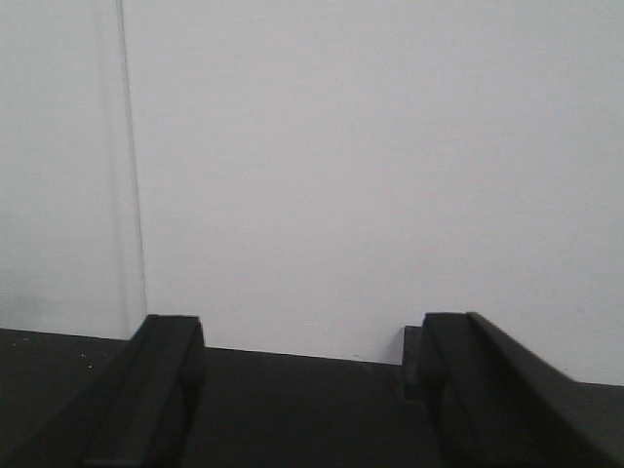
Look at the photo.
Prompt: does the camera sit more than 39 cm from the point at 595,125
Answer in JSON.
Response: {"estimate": true}

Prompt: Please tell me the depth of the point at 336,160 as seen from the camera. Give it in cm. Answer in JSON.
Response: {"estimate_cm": 69.5}

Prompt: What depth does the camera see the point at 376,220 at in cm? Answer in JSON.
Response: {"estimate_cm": 70.5}

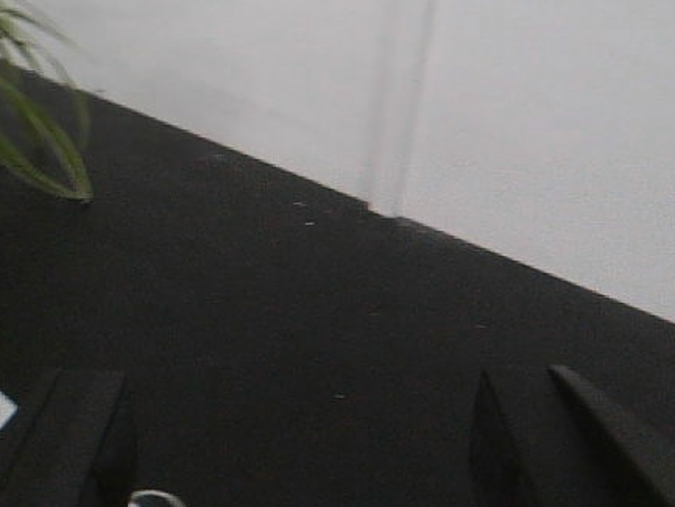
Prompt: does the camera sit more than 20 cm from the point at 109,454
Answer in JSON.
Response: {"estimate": false}

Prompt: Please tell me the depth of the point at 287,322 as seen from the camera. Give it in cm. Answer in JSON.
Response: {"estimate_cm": 58.8}

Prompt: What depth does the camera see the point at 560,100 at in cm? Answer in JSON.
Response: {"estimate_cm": 65.2}

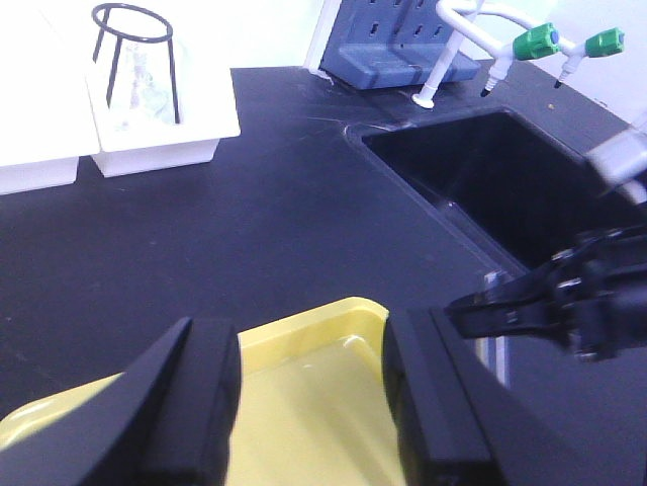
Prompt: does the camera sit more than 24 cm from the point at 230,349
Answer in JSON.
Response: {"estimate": false}

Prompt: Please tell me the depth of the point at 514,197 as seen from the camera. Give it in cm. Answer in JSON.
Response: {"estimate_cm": 112.4}

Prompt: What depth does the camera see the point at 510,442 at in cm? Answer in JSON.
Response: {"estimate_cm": 7.8}

